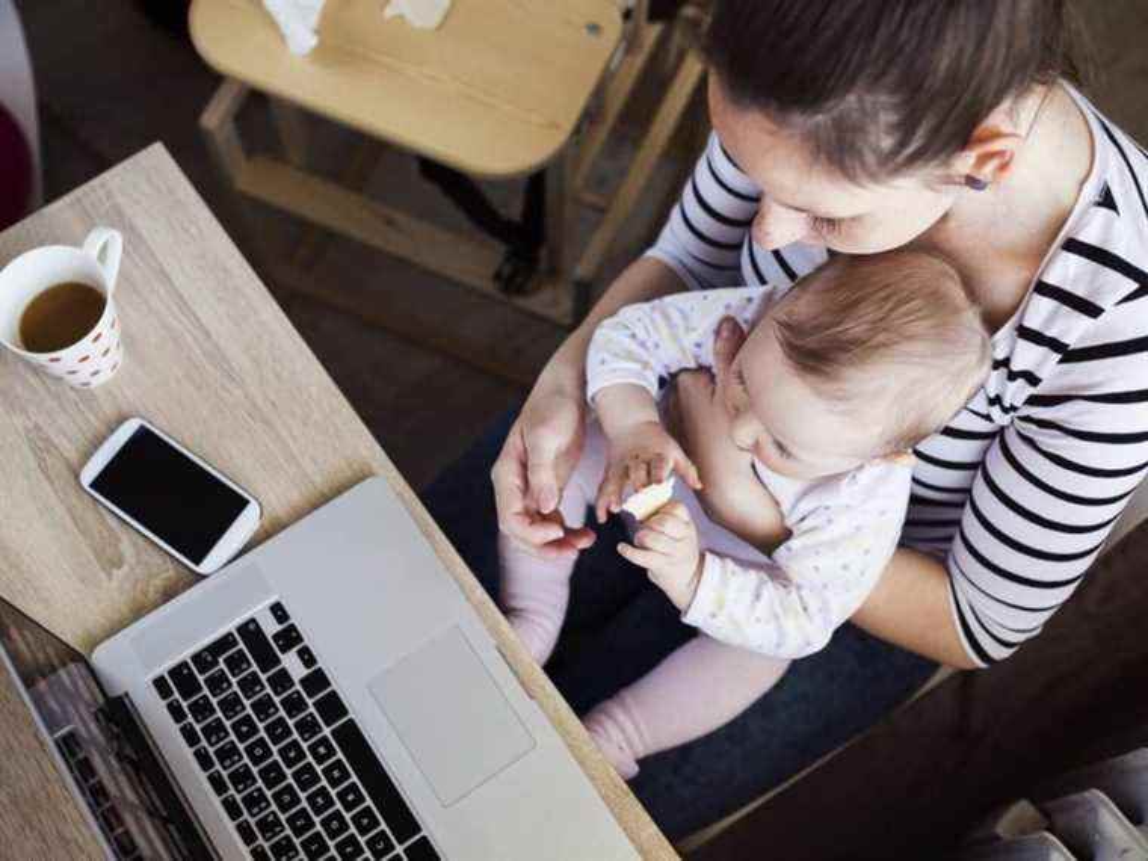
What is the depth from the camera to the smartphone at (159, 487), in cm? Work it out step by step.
Edges: (100, 444), (243, 548)
Physical size across the line of sight ≈ 14.9 cm
Size in the image = √((243 − 100)² + (548 − 444)²) = 177 px
Focal length ≈ 1070 px
Depth = focal length × physical size ÷ size in the image = 1070 × 14.9 ÷ 177 = 90.1 cm
